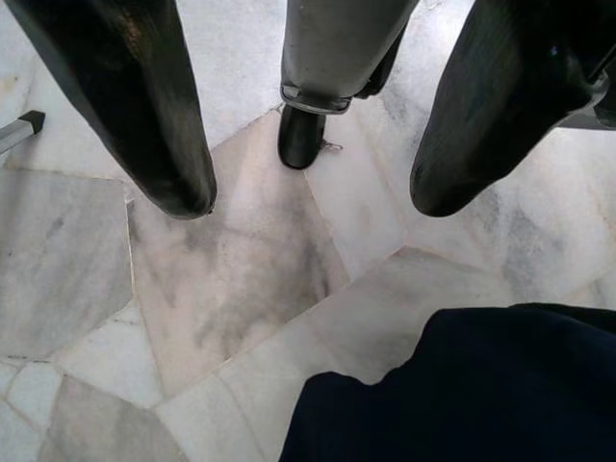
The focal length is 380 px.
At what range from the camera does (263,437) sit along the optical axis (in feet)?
2.227

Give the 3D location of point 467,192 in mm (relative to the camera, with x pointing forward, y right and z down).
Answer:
(86, 36, -10)

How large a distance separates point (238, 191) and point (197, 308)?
21.2cm

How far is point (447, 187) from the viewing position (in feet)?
0.286

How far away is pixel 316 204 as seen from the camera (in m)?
0.641

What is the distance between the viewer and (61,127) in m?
0.634

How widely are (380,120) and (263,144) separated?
197mm

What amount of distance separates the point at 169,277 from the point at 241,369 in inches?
7.90

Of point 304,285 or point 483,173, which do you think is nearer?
point 483,173

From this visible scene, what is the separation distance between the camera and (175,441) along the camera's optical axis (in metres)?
0.679

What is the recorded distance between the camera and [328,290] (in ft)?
2.135

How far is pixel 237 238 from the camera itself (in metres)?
0.647

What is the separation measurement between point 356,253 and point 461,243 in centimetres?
17.7

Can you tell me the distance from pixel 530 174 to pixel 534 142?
0.670 meters

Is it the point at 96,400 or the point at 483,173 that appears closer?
the point at 483,173

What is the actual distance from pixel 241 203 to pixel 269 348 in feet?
0.835

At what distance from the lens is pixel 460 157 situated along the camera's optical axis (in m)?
0.076

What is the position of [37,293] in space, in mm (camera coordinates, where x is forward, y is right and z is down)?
(645, -457, 93)

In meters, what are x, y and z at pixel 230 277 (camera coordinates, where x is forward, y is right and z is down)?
(0.652, -0.129, 0.068)

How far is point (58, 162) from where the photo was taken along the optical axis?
25.12 inches
